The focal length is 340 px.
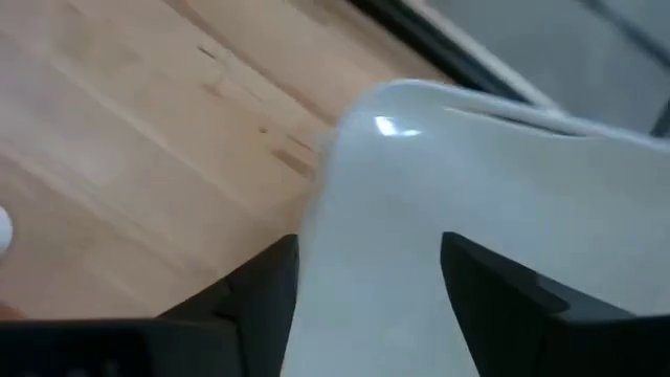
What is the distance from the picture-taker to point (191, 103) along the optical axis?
24.0 centimetres

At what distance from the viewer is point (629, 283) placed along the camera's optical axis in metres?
0.26

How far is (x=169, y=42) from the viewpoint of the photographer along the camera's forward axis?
0.24 meters

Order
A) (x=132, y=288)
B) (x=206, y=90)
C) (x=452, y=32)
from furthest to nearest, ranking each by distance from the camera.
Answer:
(x=452, y=32)
(x=206, y=90)
(x=132, y=288)

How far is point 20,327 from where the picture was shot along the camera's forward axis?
3.5 centimetres

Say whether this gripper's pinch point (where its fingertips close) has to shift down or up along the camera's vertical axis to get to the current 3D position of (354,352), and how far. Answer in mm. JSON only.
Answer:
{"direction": "down", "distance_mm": 95}

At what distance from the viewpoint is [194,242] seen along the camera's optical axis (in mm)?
228

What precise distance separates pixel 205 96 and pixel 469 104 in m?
0.20

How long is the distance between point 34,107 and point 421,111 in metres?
0.27

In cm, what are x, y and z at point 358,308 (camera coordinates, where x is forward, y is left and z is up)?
(23.9, -1.2, -8.4)

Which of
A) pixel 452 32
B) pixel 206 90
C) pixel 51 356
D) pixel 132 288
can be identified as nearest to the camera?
pixel 51 356

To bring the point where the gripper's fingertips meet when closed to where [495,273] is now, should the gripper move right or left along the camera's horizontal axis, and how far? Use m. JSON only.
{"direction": "right", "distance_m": 0.024}

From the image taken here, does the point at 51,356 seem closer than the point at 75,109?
Yes

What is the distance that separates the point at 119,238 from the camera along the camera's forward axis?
0.22 meters

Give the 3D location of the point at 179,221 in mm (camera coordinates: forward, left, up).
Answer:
(229, 110, -22)

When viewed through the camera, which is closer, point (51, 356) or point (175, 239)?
point (51, 356)

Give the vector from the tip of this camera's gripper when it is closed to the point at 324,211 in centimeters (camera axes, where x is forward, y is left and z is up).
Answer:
(13.3, 2.3, 0.3)

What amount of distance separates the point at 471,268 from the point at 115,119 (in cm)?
24.6

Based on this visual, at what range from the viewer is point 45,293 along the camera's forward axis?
0.21 meters

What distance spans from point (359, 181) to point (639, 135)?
257mm

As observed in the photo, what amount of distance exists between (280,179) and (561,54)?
0.871ft

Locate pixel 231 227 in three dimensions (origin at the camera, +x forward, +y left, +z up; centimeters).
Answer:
(23.3, 7.6, -2.7)

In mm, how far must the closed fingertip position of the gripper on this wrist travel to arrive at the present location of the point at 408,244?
146

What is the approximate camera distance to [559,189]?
26.4cm

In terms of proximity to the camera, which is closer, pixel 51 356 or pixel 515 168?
pixel 51 356

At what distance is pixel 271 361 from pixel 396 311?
180 mm

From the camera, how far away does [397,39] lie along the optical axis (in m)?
0.27
